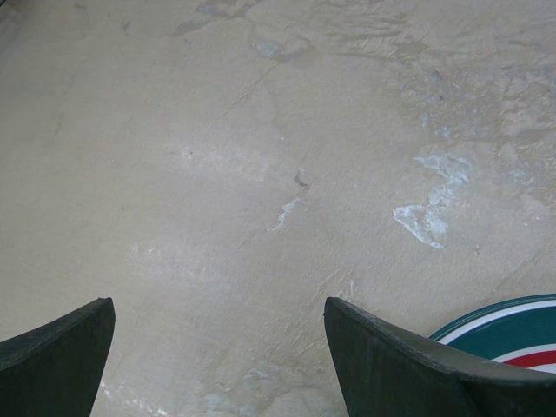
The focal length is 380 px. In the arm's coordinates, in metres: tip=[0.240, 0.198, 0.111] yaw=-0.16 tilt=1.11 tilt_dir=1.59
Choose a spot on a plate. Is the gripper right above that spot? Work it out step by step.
Plate: at (523, 332)
Going straight down, the gripper lands at: (269, 322)
Error right in the image ≈ 0.124 m
Error up in the image ≈ -0.009 m
Image right, in the arm's axes = (cos(yaw), sin(yaw)) = (cos(-0.16), sin(-0.16)) = (0.987, -0.159)
Image up, in the arm's axes = (-sin(yaw), cos(yaw)) = (0.159, 0.987)
Move = error right × image right + error up × image up = 0.124 × (0.987, -0.159) + (-0.009) × (0.159, 0.987) = (0.121, -0.029) m
Goal = tip + move = (0.240, 0.198) + (0.121, -0.029) = (0.361, 0.169) m
Length of the move = √(0.121² + (-0.029)²) = 0.124 m
Lined up (within 0.02 m)? 0.124 ≥ 0.02, so no
